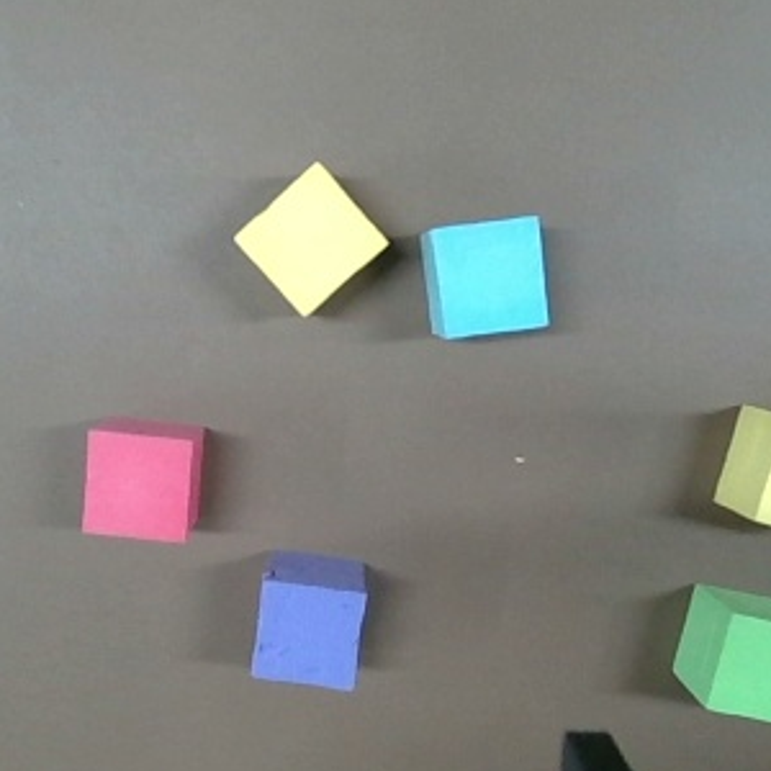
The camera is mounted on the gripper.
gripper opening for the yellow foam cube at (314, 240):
6.2 cm
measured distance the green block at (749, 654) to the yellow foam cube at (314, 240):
34.6 cm
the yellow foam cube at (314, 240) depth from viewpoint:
54.7 cm
